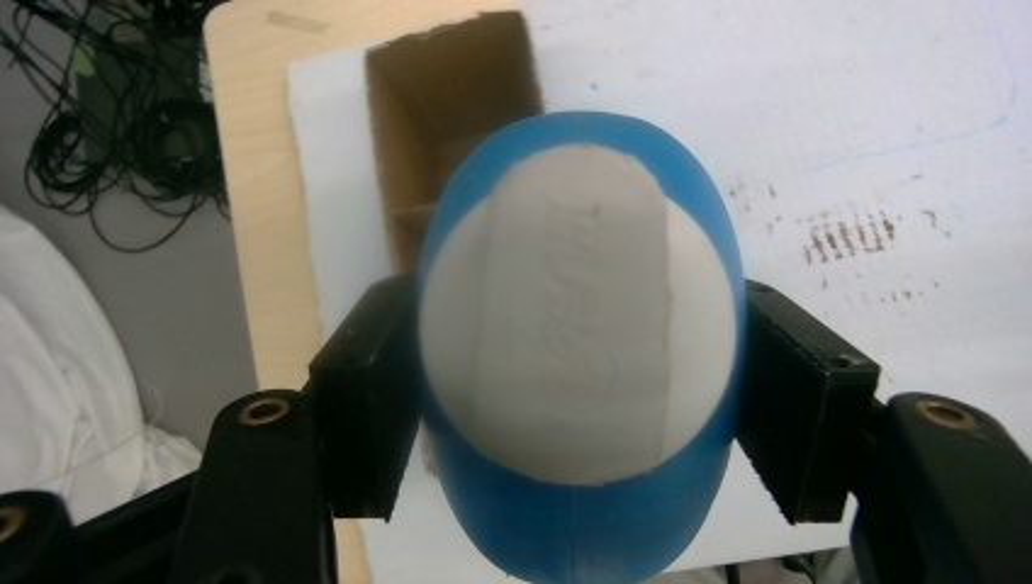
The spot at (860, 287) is 0.00 m above the table.
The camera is 0.45 m above the table.
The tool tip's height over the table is 0.34 m.
